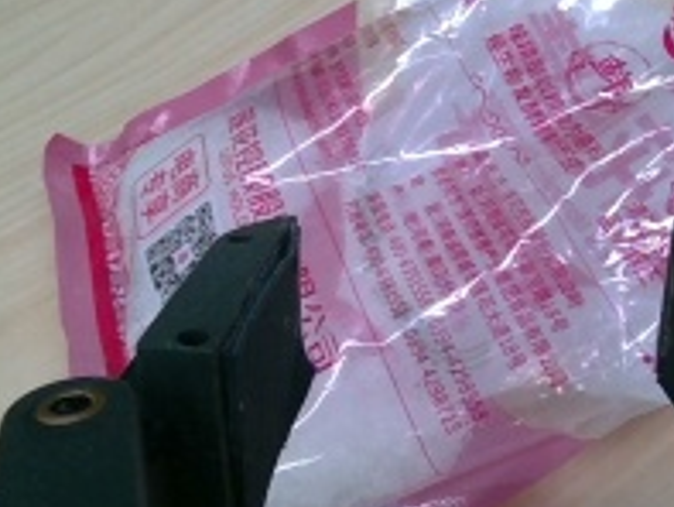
Q: Estimate depth: the bag at (x=532, y=210). Reply in plain English.
A: In camera coordinates, the bag at (x=532, y=210) has a depth of 15.0cm.
Q: Looking at this photo, what's the depth of the point at (x=251, y=340)? Reply in plain English.
A: The point at (x=251, y=340) lies at roughly 8.3cm from the camera.
Q: Is the point at (x=39, y=323) set back farther from the camera than the point at (x=354, y=186)? Yes or no?
A: Yes.
Q: Has the point at (x=309, y=402) got more than 30cm of space between it and the camera? Yes or no?
A: No.
Q: camera to the point at (x=200, y=203) distance pls
Reply in plain English.
A: From where the picture was taken, the point at (x=200, y=203) is about 18.2cm away.
Q: depth from camera for the point at (x=196, y=251)
Reply in plain English.
A: Judging by eye, the point at (x=196, y=251) is 17.5cm from the camera.
Q: Please compute the straight-line distance between the bag at (x=532, y=210) and the point at (x=309, y=402). Reply in plain English.
A: Going straight from the bag at (x=532, y=210) to the point at (x=309, y=402) covers 5.9cm.
